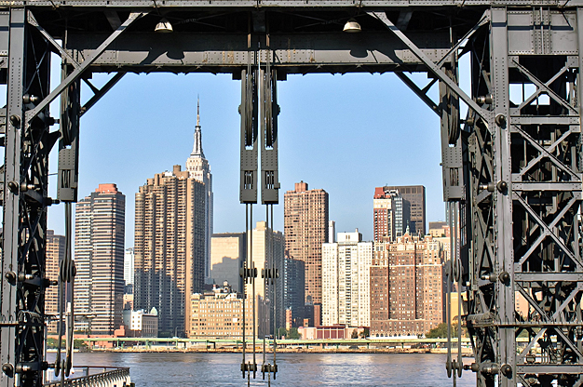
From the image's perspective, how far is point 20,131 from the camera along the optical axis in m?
26.7

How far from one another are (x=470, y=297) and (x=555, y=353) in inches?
112

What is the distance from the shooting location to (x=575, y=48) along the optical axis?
90.7 ft

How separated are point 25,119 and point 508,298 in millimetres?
12888

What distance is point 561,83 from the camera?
28802mm

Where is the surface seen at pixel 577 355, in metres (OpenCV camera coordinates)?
(7.03, 3.98, 26.52)

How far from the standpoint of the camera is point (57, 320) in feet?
99.1

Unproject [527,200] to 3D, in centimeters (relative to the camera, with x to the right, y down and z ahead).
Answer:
(640, 18, 2905)

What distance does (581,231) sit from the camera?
90.1 ft

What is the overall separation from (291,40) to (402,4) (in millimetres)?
3481

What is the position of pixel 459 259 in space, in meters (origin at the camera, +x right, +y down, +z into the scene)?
(4.68, 1.82, 29.85)

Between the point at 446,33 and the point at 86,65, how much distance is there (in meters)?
9.81

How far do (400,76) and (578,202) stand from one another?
5983mm

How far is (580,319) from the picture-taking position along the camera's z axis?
26.6 metres

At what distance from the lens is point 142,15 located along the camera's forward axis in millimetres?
27723

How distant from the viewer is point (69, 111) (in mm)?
28737

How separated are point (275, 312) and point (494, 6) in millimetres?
9674

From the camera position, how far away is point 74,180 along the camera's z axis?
28294mm
